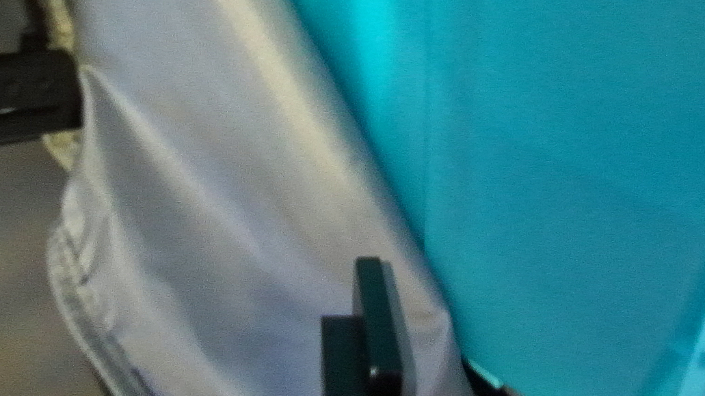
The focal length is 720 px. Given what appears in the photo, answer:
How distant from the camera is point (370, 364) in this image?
4.42 inches

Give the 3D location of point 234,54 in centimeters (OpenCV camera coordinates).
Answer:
(-3.4, -4.1, 20.4)

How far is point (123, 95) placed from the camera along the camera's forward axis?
0.814 ft

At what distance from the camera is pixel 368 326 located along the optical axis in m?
0.119

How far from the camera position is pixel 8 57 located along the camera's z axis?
9.81 inches

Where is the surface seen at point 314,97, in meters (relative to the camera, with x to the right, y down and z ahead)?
(-0.011, -0.027, 0.197)

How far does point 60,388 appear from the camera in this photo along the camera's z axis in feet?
2.179

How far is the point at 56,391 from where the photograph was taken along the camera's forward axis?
662 millimetres

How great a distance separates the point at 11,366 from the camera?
0.658 metres

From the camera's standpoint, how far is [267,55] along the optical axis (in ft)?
0.647

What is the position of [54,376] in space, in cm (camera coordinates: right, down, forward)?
(-28.7, 17.2, 66.6)

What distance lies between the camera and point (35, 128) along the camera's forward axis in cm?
25.8
